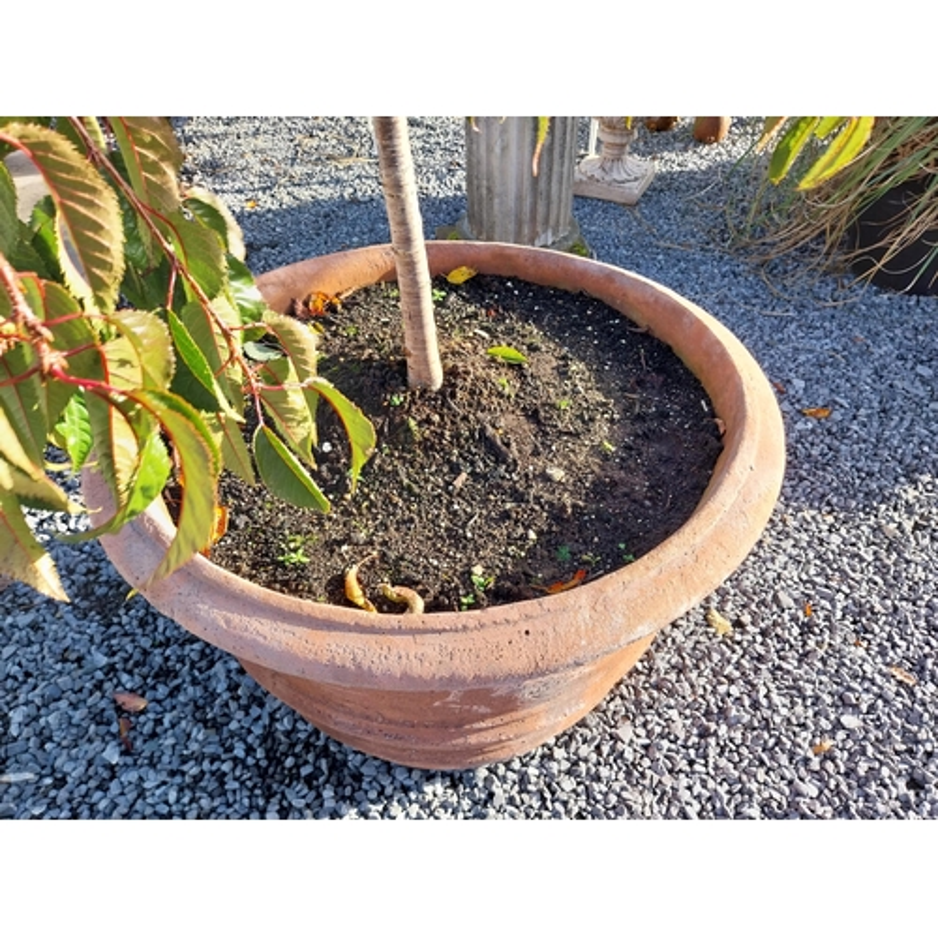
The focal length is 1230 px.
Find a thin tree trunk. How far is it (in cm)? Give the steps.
Pixel: (409, 254)
Endpoints: (389, 119), (430, 389)
Size in pixels = √((430 - 389)² + (389 - 119)²) = 273 px
True size ≈ 36.1 cm
Distance from the camera = focal length × true size / size in pixels = 1230 × 36.1 / 273 = 162.6 cm
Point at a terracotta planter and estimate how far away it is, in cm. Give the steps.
Pixel: (486, 648)
Endpoints: (267, 687), (773, 400)
Size in pixels = √((773 - 267)² + (687 - 400)²) = 582 px
True size ≈ 70.2 cm
Distance from the camera = focal length × true size / size in pixels = 1230 × 70.2 / 582 = 148.4 cm
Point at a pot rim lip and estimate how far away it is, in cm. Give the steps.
Pixel: (591, 595)
Endpoints: (152, 601), (777, 421)
Size in pixels = √((777 - 152)² + (601 - 421)²) = 650 px
True size ≈ 79.8 cm
Distance from the camera = focal length × true size / size in pixels = 1230 × 79.8 / 650 = 151.0 cm
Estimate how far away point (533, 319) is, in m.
1.94
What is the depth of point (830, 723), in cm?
182.1
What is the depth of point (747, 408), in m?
1.63
